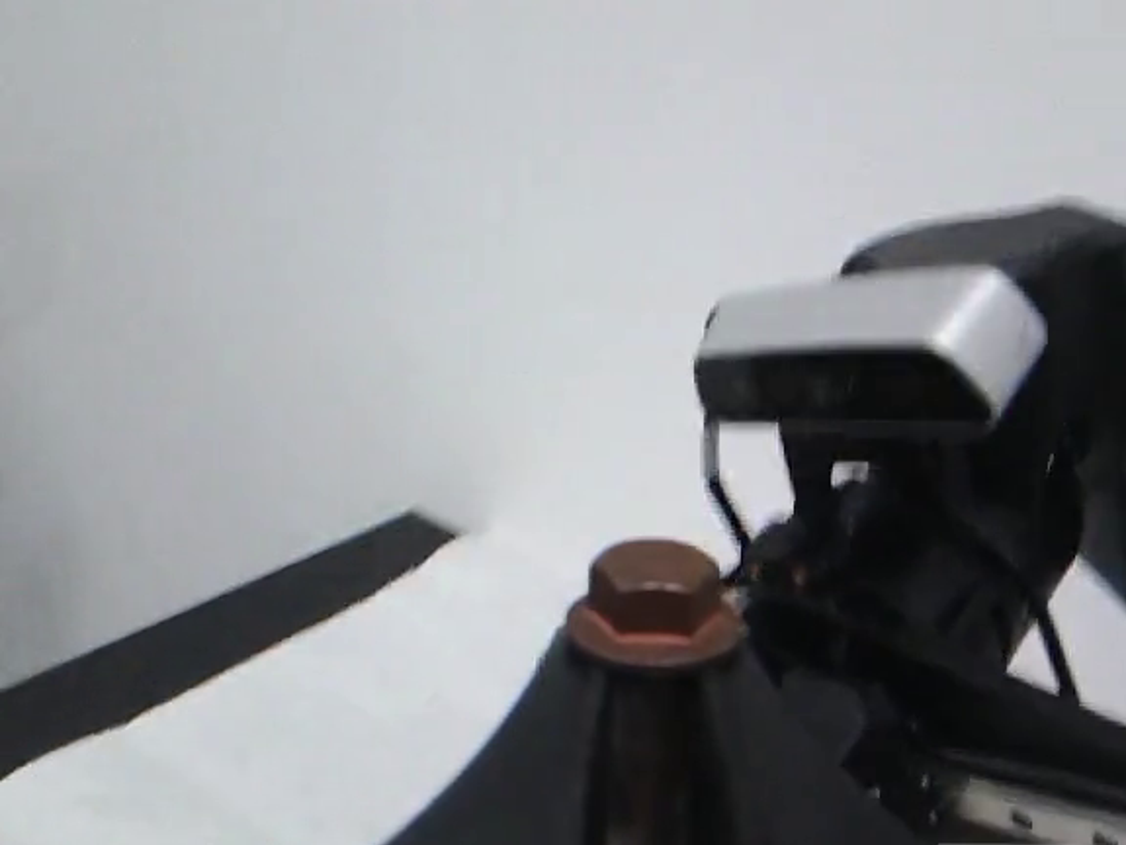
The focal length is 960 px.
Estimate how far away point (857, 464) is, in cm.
24.2
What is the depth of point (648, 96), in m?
0.658
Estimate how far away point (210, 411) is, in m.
0.950
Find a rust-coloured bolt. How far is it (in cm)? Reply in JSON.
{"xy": [653, 611], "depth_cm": 10.7}
